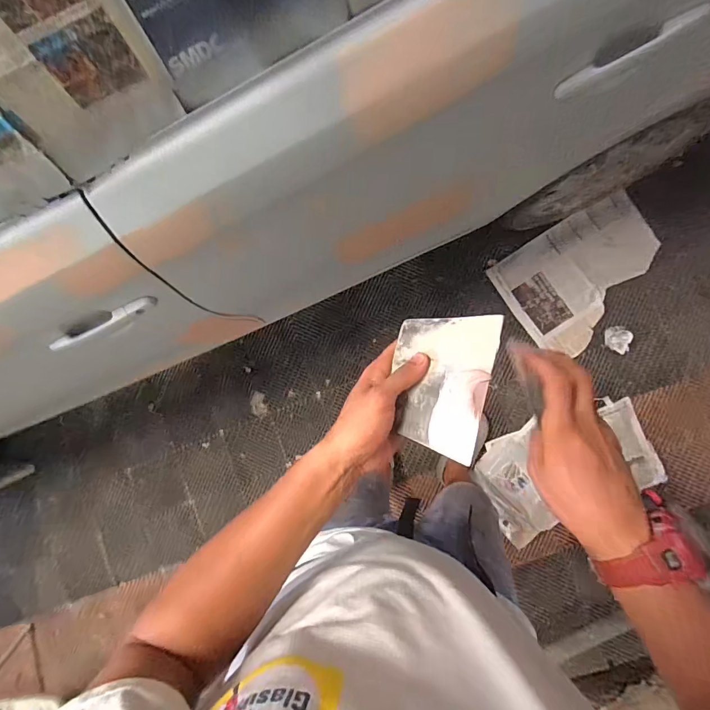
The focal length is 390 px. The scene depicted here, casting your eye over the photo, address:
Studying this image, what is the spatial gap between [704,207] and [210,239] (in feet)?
4.90

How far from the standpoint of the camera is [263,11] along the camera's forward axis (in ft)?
1.26

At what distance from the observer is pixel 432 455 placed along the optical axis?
137.6 cm

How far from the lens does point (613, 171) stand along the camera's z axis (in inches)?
42.77

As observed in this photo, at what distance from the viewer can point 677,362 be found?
129.1 cm

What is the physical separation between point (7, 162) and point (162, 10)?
23.1cm

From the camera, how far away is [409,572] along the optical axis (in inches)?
15.02

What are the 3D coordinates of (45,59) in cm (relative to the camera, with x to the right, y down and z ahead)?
(-28.6, -27.3, 35.6)

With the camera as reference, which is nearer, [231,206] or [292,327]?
[231,206]

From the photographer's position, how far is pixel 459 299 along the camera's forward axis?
1.40 metres

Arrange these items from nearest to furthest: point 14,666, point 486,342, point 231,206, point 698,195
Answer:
1. point 486,342
2. point 231,206
3. point 698,195
4. point 14,666

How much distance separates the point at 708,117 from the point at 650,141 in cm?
12.9

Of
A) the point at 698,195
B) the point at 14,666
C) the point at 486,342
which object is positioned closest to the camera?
the point at 486,342

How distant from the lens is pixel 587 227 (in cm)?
132.3

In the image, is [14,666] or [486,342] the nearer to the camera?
[486,342]

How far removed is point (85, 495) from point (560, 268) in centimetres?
198.9

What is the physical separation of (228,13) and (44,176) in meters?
0.28

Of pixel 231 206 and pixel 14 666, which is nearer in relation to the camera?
pixel 231 206

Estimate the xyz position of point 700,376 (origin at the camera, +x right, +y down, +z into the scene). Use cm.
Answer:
(115.3, 7.2, 128.6)

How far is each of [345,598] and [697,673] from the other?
0.27 meters

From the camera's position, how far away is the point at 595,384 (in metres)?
1.34

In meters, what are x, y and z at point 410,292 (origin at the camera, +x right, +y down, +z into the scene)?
(0.202, -0.224, 1.392)

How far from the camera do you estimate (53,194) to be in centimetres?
46.9
